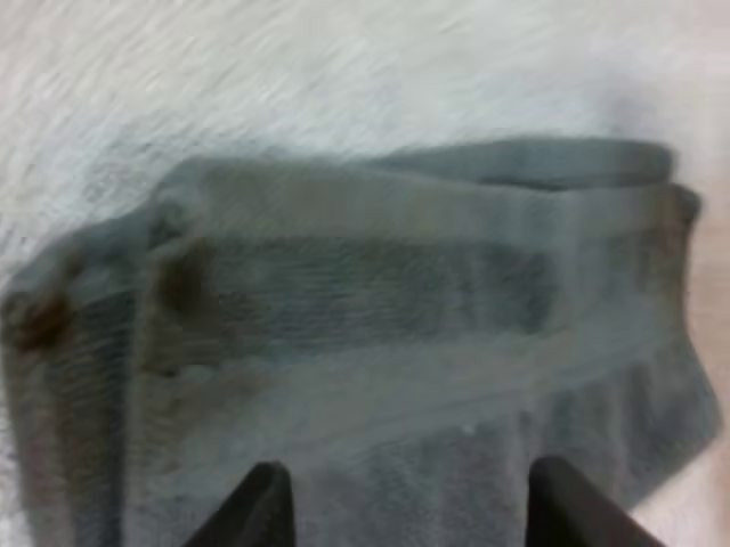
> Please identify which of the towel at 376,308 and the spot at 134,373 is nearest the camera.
Going with the spot at 134,373.
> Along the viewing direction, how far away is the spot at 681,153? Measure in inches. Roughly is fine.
13 inches or so.
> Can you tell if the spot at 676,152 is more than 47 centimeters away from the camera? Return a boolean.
false
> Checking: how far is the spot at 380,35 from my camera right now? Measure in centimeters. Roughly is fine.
It's about 18 centimeters away.
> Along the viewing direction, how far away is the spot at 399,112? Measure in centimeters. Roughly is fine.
Looks like 19 centimeters.
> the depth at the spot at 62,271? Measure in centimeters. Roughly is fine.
The spot at 62,271 sits about 10 centimeters away.
